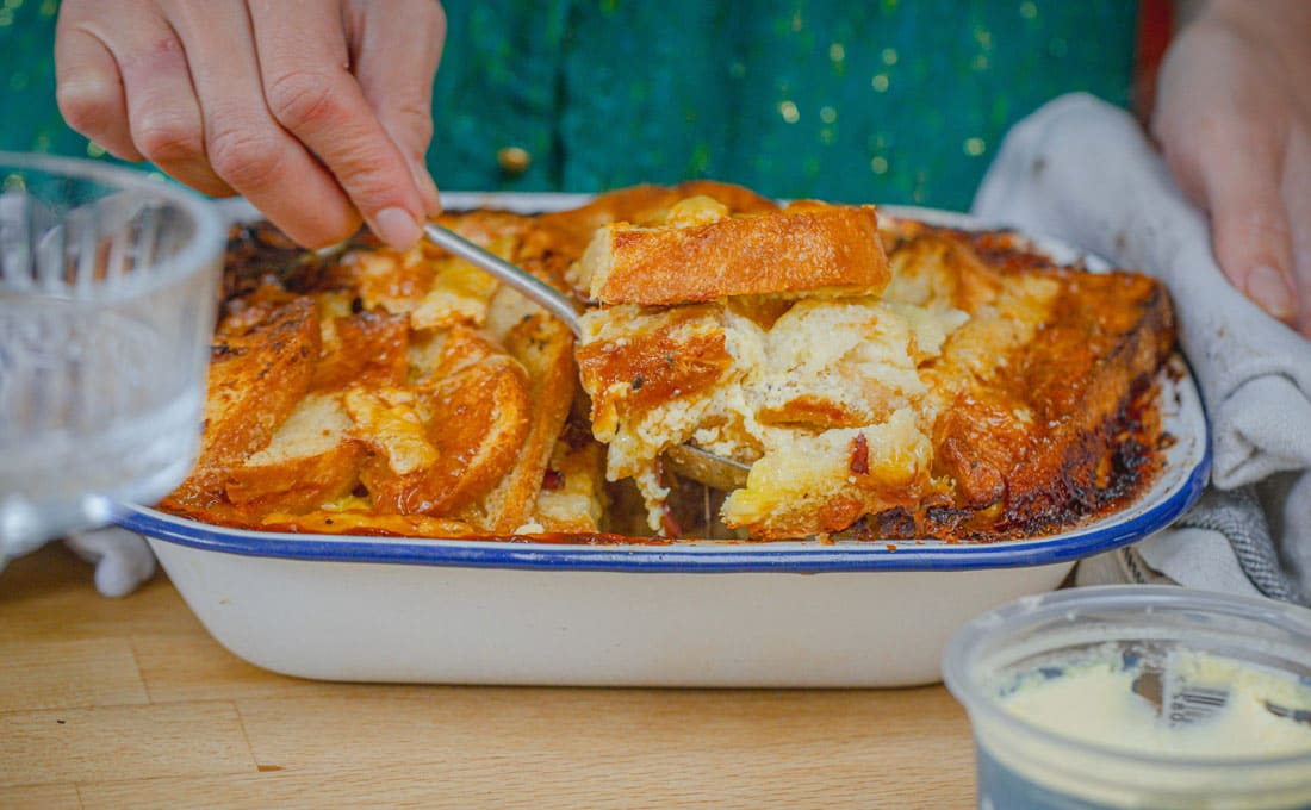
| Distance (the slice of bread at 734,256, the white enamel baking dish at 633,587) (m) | 0.096 |
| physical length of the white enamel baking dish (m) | 0.272 |
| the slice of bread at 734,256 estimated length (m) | 0.085 |
